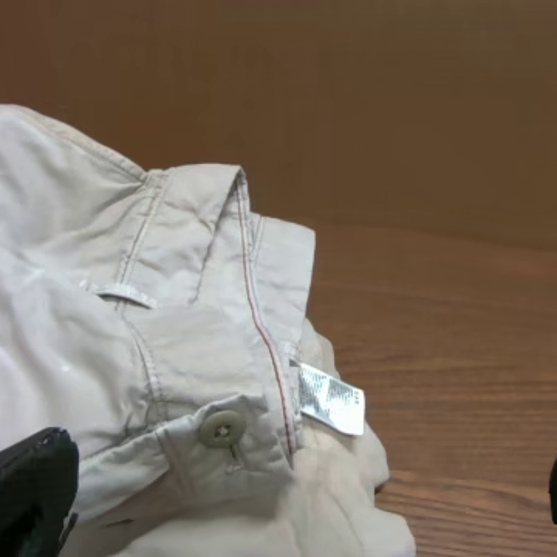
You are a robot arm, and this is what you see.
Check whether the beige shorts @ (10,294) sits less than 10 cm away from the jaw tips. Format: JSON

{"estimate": false}

